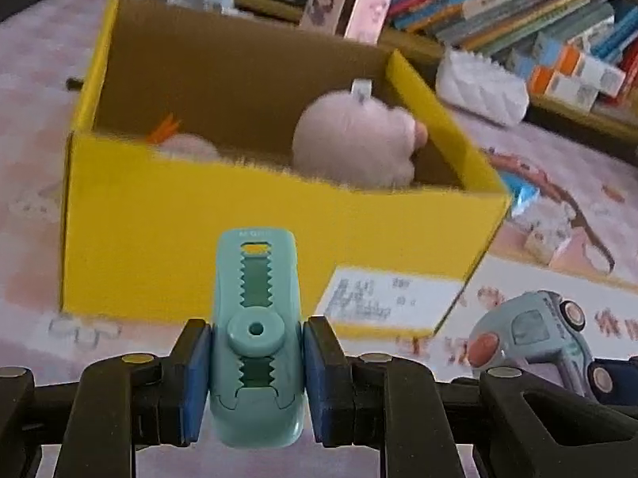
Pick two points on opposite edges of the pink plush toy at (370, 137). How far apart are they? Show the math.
True size: about 7.9 cm
Edge pixels: (298, 119), (418, 149)
Size in the image = sqrt((418 - 298)^2 + (149 - 119)^2) = 124 px
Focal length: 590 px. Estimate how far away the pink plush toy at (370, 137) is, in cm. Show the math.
Depth = focal length * true size / size in the image = 590 * 7.9 / 124 = 37.6 cm
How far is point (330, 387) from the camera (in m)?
0.099
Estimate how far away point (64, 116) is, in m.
0.491
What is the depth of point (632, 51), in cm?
80.6
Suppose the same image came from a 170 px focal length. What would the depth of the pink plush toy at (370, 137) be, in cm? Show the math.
Depth = focal length * true size / size in the image = 170 * 7.9 / 124 = 10.8 cm
